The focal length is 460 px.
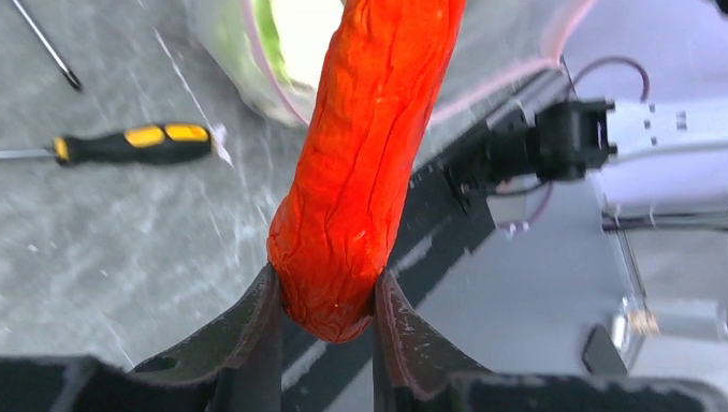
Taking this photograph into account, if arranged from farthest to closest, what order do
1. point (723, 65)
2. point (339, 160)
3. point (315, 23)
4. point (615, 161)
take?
point (723, 65) > point (615, 161) > point (315, 23) > point (339, 160)

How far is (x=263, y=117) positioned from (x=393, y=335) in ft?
1.116

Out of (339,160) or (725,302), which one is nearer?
(339,160)

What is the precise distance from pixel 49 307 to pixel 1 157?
97 mm

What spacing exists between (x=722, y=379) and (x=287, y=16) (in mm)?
1370

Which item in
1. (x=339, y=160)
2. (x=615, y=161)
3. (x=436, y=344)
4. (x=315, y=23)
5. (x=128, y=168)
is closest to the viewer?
(x=436, y=344)

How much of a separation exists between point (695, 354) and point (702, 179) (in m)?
0.615

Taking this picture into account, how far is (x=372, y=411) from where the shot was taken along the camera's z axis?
0.445m

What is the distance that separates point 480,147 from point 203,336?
53.4 cm

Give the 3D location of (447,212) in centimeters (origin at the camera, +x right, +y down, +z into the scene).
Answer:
(9.7, 0.9, 54.6)

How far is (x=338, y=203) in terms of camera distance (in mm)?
112

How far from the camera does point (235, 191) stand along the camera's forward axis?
0.378 meters

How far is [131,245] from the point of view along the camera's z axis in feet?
1.055

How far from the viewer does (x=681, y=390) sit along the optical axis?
0.033 metres

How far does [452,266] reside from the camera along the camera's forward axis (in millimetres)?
543

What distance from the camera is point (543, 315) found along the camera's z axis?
2.208 feet

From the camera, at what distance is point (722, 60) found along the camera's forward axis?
0.645m

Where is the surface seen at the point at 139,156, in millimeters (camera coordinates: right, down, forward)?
(-153, -34, 311)

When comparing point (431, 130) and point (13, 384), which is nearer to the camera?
point (13, 384)

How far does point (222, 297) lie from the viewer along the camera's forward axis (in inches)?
14.25

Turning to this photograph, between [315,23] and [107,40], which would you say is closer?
[315,23]

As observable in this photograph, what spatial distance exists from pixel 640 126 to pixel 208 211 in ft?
1.405

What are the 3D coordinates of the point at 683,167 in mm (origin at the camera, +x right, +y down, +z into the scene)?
(509, -60, 746)
